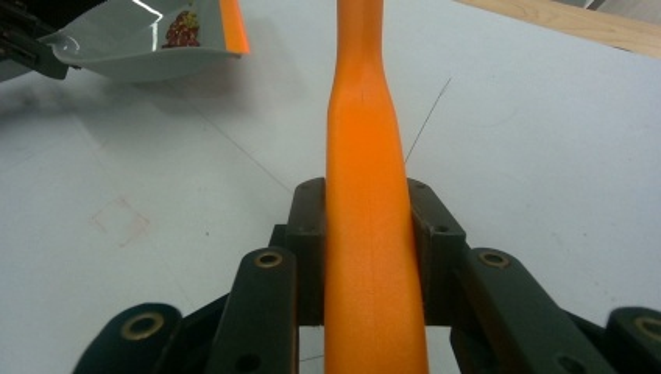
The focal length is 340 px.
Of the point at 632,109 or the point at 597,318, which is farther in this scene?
the point at 632,109

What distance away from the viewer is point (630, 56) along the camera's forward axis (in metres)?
0.29

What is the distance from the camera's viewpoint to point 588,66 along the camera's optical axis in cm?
28.6

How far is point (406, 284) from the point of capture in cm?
7.7

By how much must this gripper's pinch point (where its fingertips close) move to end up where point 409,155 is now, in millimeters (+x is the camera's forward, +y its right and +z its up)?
(135, 49, 30)

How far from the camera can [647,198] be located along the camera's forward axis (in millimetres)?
204

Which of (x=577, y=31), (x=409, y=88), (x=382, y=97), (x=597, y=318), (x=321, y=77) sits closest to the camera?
(x=382, y=97)

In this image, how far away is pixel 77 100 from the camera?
13.50 inches

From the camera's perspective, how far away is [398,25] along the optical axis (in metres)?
0.36

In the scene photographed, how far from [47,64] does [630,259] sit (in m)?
0.43

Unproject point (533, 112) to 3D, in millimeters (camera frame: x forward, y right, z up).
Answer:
(259, 157, 57)

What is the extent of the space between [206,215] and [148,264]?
1.83 inches

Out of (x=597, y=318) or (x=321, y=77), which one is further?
(x=321, y=77)

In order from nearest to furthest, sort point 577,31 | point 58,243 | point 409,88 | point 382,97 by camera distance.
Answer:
point 382,97 < point 58,243 < point 409,88 < point 577,31

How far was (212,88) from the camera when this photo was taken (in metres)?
0.33

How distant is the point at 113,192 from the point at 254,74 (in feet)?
0.55

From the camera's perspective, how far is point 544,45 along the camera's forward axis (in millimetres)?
310

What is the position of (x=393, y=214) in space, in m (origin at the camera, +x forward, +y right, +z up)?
(0.087, 0.016, -0.007)

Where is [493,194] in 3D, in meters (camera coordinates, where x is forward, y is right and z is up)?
(0.219, 0.106, -0.005)

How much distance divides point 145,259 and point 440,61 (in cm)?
29.2

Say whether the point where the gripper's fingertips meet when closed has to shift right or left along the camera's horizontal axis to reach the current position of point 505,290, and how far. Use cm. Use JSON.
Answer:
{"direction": "right", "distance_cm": 2.3}

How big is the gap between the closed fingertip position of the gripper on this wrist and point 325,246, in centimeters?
3.5

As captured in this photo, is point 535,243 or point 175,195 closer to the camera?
point 535,243

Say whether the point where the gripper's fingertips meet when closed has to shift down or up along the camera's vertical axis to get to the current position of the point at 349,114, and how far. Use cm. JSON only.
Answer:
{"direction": "up", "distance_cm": 3.0}

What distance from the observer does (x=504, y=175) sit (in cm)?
22.7

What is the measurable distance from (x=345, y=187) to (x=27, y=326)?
229 mm

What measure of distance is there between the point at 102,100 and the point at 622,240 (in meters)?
0.44
